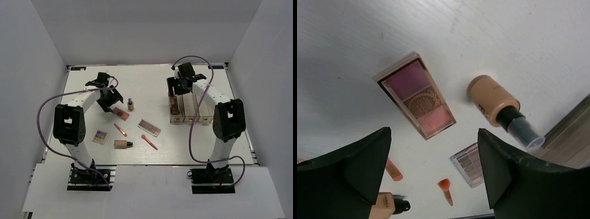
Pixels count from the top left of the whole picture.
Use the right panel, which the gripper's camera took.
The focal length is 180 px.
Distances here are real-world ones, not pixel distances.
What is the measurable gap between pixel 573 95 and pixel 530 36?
6.98 inches

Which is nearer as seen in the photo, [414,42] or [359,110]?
[414,42]

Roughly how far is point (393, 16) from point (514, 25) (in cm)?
12.3

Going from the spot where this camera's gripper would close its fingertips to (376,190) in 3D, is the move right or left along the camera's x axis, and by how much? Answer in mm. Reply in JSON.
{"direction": "left", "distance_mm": 37}

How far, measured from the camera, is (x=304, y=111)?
16.3 centimetres

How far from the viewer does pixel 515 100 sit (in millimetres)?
176

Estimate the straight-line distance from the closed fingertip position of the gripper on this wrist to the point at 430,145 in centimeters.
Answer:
11.1

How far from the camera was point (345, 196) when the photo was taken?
81mm

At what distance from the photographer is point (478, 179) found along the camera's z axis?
1.239ft

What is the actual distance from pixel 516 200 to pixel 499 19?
0.542ft

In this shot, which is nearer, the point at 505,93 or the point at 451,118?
the point at 505,93

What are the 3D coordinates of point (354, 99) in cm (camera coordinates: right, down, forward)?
(-8.3, -1.1, 17.3)

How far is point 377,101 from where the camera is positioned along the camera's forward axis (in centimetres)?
18.2

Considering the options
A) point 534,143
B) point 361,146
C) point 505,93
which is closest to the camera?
point 361,146

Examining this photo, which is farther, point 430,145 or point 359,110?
point 430,145

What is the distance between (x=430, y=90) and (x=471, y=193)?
0.325 meters

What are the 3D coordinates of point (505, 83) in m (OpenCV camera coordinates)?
(0.085, -0.036, 0.231)

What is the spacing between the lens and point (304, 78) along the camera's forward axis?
146mm

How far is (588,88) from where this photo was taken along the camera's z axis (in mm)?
310

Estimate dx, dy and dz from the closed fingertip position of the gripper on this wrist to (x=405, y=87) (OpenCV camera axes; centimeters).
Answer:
(-2.8, -4.0, 2.6)

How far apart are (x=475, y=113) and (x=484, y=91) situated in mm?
61

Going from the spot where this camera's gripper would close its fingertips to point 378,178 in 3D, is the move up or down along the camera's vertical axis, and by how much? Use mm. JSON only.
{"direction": "down", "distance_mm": 29}

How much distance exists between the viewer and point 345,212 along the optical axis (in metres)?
0.083

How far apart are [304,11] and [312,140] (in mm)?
123

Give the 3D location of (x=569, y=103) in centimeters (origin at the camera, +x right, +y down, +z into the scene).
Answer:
(23.3, -1.4, 32.1)

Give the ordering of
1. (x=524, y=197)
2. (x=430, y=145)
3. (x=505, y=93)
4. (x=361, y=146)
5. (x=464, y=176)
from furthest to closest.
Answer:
1. (x=464, y=176)
2. (x=430, y=145)
3. (x=505, y=93)
4. (x=361, y=146)
5. (x=524, y=197)

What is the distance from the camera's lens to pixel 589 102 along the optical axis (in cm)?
32.6
